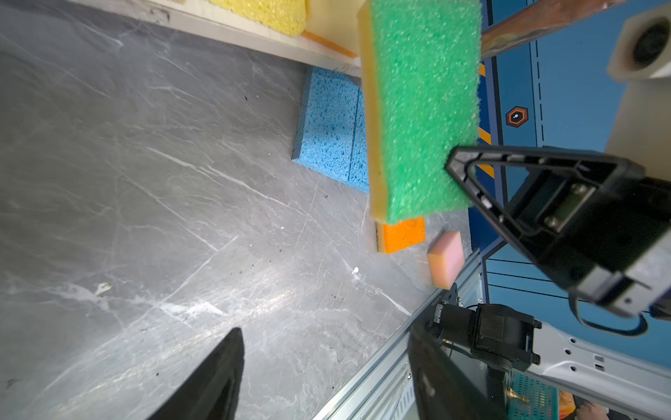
What is the direct line distance between pixel [380, 193] and pixel [259, 294], in cm? Format: JSON
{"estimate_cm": 15.2}
From the camera, how far is pixel [242, 21], in cm? Format: JSON
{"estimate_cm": 15.2}
I need to know if pixel [380, 193] is closer than 20 cm to the camera. Format: JSON
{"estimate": true}
Camera-to-pixel [133, 214] range, in cm? Format: JSON
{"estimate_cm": 16.3}
Calculate the distance from pixel [573, 382] to pixel [242, 21]. I need it in cm. Format: JSON
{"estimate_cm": 53.2}
Distance of pixel [421, 340] from the lens, in cm? Format: JSON
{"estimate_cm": 8.4}
Nearer to camera: pixel [259, 294], or pixel [572, 112]? Format: JSON
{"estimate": "pixel [259, 294]"}
Say the depth of pixel [573, 382]. I need it in cm. Format: JSON
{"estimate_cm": 31.4}
